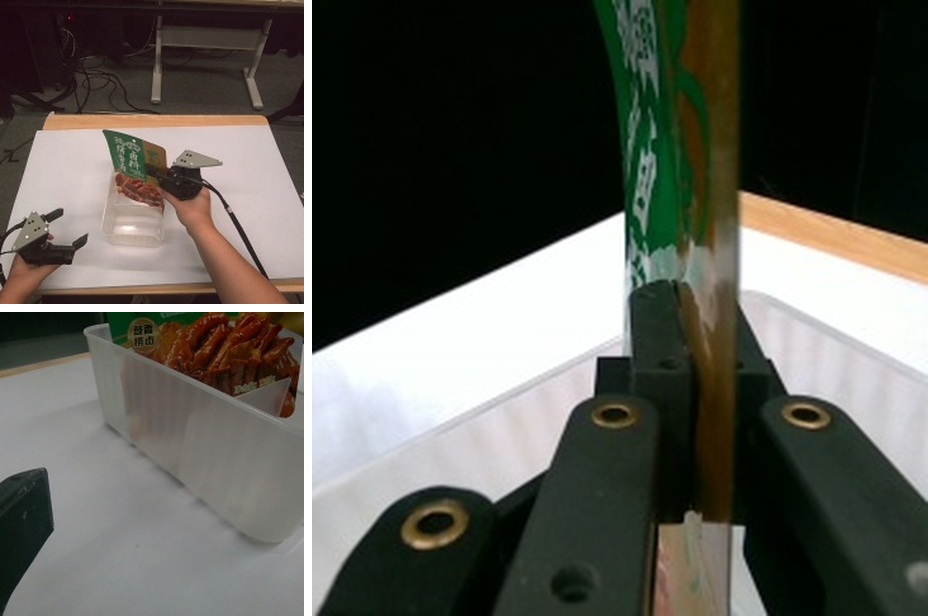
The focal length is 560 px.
What is the direct line distance between pixel (880, 273) and pixel (339, 65), in meters? Tell me briefly. Answer: Just about 0.917 meters.
How much distance separates the camera from pixel (369, 401), in meters? Tell me briefly. Answer: 0.366 meters or so.
Straight-line distance, pixel (369, 401) to pixel (687, 427), in meters? Tell me briefly. Answer: About 0.335 meters apart.
Determine the additional camera distance of pixel (564, 217) over pixel (456, 118). Answer in meters. Tell me briefly. Answer: 0.204 meters behind.
